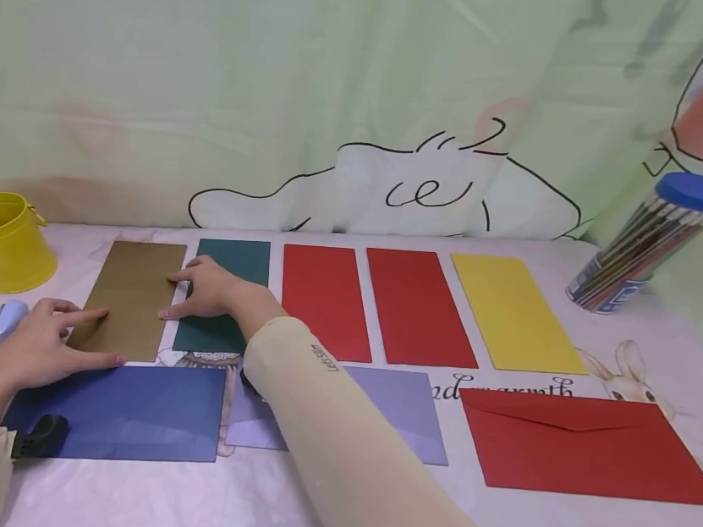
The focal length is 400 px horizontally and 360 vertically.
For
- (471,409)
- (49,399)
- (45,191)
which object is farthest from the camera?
(45,191)

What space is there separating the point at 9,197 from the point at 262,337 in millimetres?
389

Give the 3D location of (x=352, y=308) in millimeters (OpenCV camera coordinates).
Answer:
(0, 66, 546)

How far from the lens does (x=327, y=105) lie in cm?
48.3

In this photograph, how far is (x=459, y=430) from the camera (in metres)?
0.446

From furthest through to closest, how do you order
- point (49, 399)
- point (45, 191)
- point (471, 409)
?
point (45, 191), point (471, 409), point (49, 399)

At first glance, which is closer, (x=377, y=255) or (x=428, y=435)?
(x=428, y=435)

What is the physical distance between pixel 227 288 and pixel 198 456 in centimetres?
18.2

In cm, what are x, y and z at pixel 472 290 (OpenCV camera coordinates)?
(16.7, 4.3, 61.7)

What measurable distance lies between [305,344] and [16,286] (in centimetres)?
41.9

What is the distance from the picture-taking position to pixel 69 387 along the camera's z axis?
14.93 inches

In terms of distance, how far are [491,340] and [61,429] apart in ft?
1.631

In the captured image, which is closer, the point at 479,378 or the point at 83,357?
the point at 83,357

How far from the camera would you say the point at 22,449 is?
1.002 ft

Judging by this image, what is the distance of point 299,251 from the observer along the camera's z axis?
615mm

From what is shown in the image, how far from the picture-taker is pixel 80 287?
1.591 ft

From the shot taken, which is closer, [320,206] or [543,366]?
[543,366]

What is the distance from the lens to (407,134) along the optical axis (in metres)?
0.530

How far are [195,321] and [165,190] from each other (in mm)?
230

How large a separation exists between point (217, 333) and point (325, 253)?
0.221m

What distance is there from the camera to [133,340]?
0.445 meters

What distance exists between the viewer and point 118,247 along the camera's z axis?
21.69 inches

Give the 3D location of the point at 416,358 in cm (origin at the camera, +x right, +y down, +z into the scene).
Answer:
(7.5, 12.5, 50.4)
